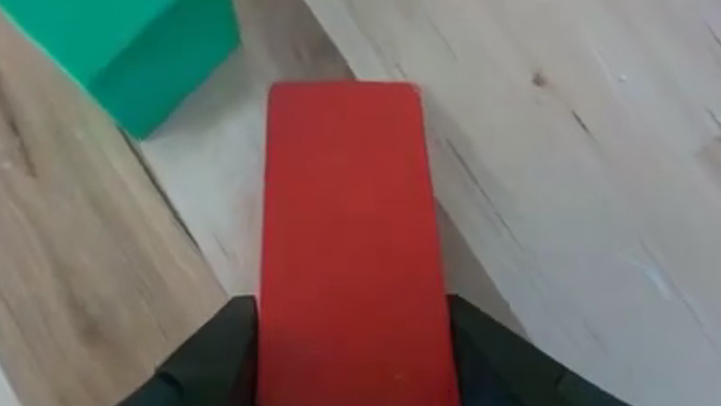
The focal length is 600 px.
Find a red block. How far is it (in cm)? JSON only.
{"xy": [354, 332], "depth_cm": 9.2}
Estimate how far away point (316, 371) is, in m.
0.09
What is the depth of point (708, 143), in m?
0.12
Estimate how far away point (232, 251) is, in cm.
11.6
